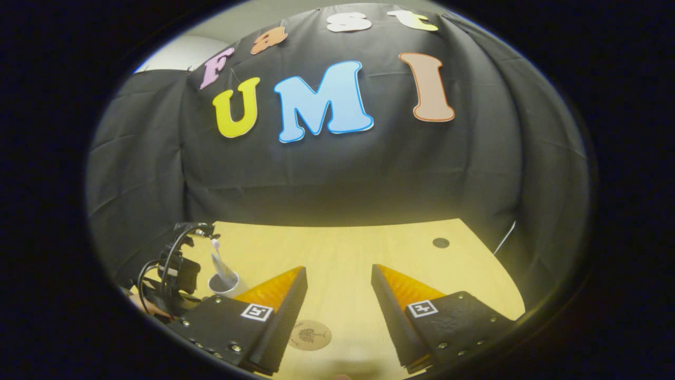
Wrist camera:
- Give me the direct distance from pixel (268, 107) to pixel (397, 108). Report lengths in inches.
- I get 19.8 in.
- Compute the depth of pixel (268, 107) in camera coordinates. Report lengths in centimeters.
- It's about 57.6 cm away.
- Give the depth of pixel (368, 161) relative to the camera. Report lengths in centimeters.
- It's roughly 52.8 cm from the lens.
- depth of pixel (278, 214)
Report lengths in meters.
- The depth is 0.730 m.
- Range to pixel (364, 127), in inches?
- About 18.9 in.
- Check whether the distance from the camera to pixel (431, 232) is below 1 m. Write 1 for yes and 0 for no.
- 1
